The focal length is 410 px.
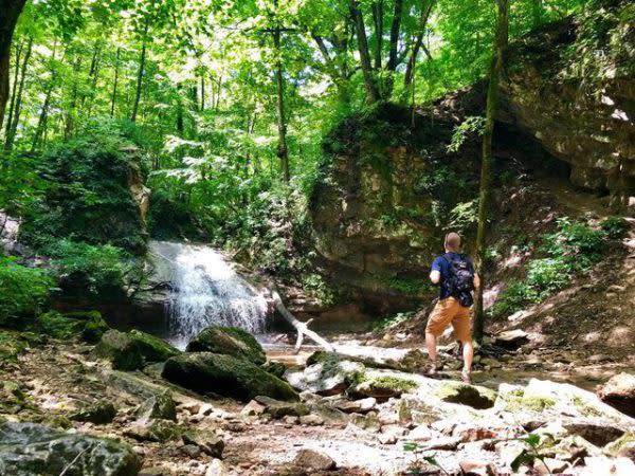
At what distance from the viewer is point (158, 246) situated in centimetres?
1788

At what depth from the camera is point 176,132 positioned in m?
23.9

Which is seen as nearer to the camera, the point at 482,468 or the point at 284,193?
the point at 482,468

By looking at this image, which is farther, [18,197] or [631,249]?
[631,249]

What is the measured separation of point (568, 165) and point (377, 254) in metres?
6.53

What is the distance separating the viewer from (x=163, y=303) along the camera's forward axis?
44.5 feet

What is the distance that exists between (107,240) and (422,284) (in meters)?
11.0

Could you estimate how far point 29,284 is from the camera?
6.18 meters

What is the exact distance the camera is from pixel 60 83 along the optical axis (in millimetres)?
16250

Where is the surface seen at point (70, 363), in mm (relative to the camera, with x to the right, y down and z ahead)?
(-2865, 1454, 4762)

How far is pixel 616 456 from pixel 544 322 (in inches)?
250

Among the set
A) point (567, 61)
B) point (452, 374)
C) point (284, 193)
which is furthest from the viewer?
point (284, 193)

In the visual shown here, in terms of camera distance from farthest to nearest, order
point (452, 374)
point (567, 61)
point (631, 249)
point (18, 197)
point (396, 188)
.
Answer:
point (396, 188), point (567, 61), point (631, 249), point (452, 374), point (18, 197)

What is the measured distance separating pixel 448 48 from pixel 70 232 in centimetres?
1627

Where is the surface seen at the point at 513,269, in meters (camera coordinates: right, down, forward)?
(5.33, 0.85, 11.15)

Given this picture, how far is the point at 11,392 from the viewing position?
3.27m

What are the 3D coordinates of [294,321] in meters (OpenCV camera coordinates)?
(-0.73, 2.65, 13.10)

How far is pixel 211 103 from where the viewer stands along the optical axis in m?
29.7

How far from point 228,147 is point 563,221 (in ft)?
47.5

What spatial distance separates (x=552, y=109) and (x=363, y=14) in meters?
11.3

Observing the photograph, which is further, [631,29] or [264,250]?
[264,250]

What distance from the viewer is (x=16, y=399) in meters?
3.15

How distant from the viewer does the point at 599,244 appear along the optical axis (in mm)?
9648
